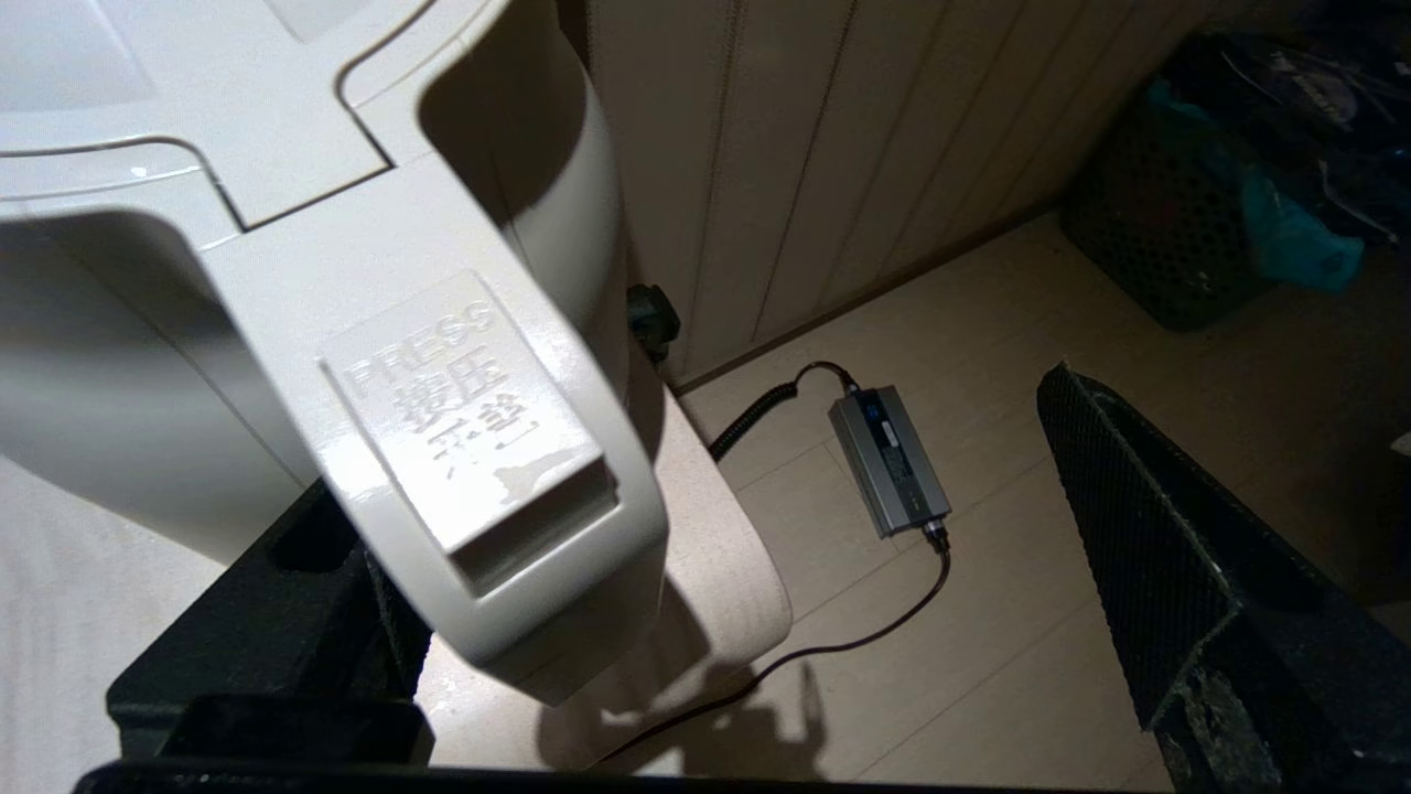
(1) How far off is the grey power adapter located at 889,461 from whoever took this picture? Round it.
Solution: approximately 107 centimeters
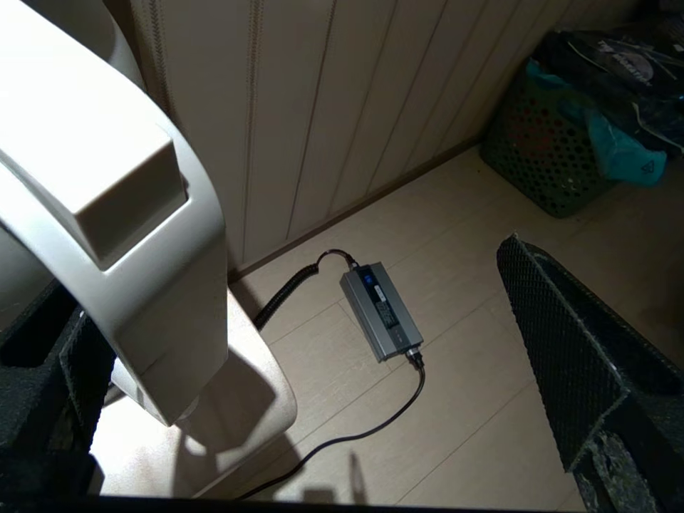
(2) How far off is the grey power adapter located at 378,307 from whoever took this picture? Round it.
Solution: approximately 106 centimeters
